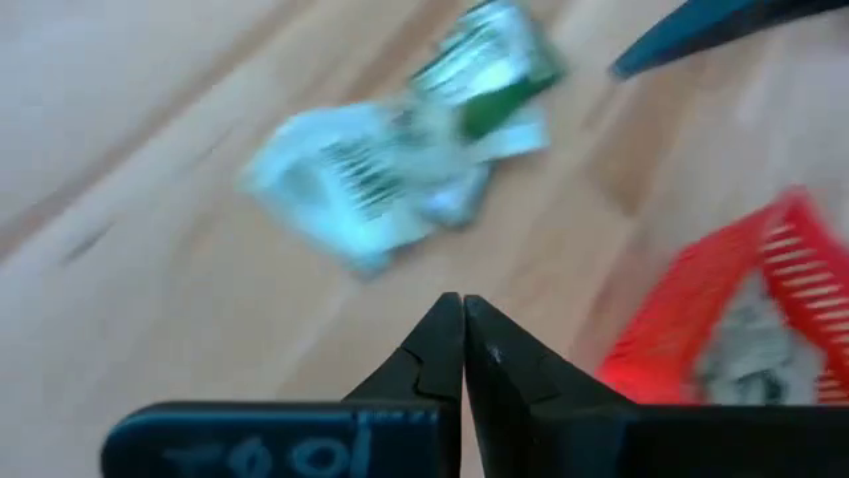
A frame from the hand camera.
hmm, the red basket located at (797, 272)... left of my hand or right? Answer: Right, judging by the image.
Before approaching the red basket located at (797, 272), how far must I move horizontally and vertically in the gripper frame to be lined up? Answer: It's 15.9 cm right and 2.4 cm down.
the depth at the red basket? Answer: 19.4 cm from the camera.
